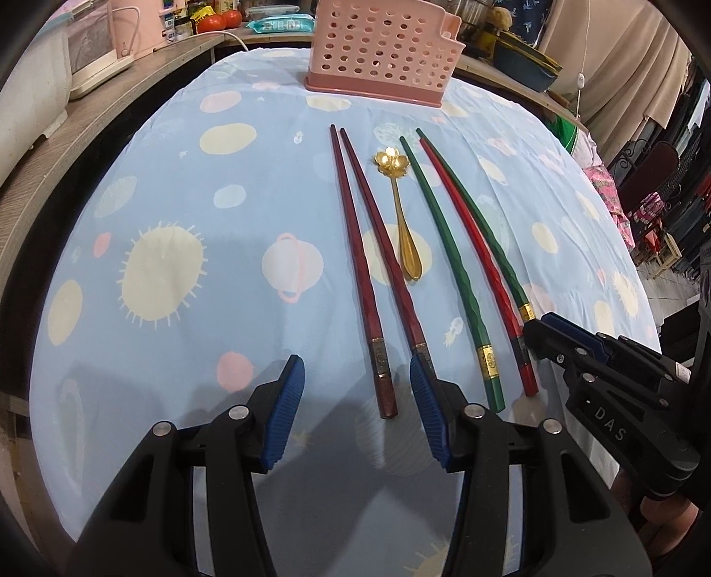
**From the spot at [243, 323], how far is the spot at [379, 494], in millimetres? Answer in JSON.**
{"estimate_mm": 108}

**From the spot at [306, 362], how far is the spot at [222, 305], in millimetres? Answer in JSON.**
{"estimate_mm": 53}

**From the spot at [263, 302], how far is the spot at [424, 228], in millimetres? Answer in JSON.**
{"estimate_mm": 114}

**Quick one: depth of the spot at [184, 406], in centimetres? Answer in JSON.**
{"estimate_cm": 10.3}

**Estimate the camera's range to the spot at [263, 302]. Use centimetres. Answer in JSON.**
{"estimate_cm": 13.6}

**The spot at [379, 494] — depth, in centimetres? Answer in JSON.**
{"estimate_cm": 10.1}

